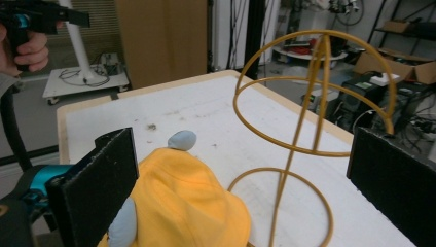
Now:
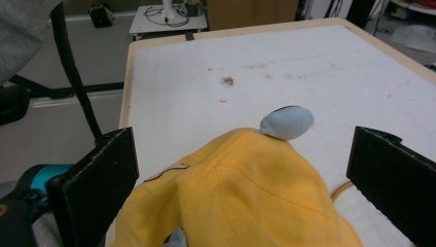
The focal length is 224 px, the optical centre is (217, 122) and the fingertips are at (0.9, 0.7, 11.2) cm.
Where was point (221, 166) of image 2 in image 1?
[147, 164]
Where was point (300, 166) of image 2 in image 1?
[194, 162]
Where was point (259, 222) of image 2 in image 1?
[175, 193]
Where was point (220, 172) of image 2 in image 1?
[147, 167]
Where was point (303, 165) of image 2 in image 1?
[196, 161]
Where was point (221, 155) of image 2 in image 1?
[147, 160]
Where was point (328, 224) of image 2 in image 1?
[214, 190]
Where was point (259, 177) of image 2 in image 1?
[170, 170]
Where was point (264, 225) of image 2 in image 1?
[177, 194]
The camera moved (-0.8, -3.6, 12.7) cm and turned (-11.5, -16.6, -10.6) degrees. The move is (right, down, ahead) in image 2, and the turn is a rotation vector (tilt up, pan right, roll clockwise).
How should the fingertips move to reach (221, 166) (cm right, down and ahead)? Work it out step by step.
In image 1: (147, 164)
Lens distortion: small
Corrected for the turn = (147, 164) rotated by (11.5, 16.6, 10.6) degrees = (212, 111)
Parallax in y = 111 - 166 = -55 px
Pixels from centre = 111 - 122 = -11 px
Depth = (focal length * move down - pixels from centre * move ahead) / parallax = (224 * (-3.6) - (-11) * 12.7) / (-55) = (-806.4 - (-139.7)) / (-55) = -666.7 / (-55) = 12.1 cm
Right of the camera = (x - centre x) * depth / focal length = (221 - 217) * 12.1 / 224 = 0.2 cm
Down from the camera = (y - centre y) * depth / focal length = (166 - 122) * 12.1 / 224 = 2.4 cm
From the fingertips = (right, down, depth) - fingertips = (0.2, 2.4, 12.1) - (0.9, 0.7, 11.2) = (-0.7, 1.7, 0.9) cm
Between the fingers? no
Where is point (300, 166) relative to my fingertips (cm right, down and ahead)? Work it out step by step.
In image 1: (194, 162)
Lens distortion: small
Corrected for the turn = (194, 162) rotated by (11.5, 16.6, 10.6) degrees = (256, 118)
Parallax in y = 118 - 166 = -48 px
Pixels from centre = 118 - 122 = -4 px
Depth = (focal length * move down - pixels from centre * move ahead) / parallax = (224 * (-3.6) - (-4) * 12.7) / (-48) = (-806.4 - (-50.8)) / (-48) = -755.6 / (-48) = 15.7 cm
Right of the camera = (x - centre x) * depth / focal length = (300 - 217) * 15.7 / 224 = 5.8 cm
Down from the camera = (y - centre y) * depth / focal length = (166 - 122) * 15.7 / 224 = 3.1 cm
From the fingertips = (right, down, depth) - fingertips = (5.8, 3.1, 15.7) - (0.9, 0.7, 11.2) = (4.9, 2.4, 4.5) cm
Between the fingers? no
